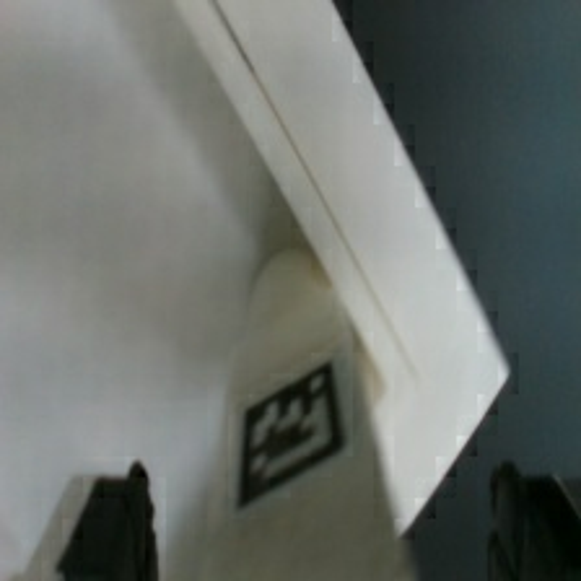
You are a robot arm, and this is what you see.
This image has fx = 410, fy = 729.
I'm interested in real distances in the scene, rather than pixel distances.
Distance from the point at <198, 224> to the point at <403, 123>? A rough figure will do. 7 centimeters.
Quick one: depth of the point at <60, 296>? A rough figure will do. 14 centimeters.
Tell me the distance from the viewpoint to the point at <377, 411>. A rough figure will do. 12 centimeters.
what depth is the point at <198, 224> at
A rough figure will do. 14 centimeters.
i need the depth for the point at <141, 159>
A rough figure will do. 13 centimeters.
